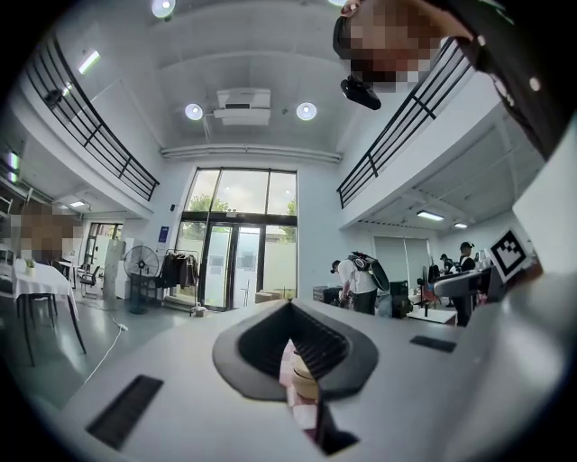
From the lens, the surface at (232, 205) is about 386.7 centimetres away.
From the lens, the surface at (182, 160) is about 381.0 centimetres away.
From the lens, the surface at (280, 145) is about 411.8 centimetres away.
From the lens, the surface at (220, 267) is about 336.3 centimetres away.
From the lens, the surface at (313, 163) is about 433.5 centimetres away.
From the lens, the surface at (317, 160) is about 418.7 centimetres away.
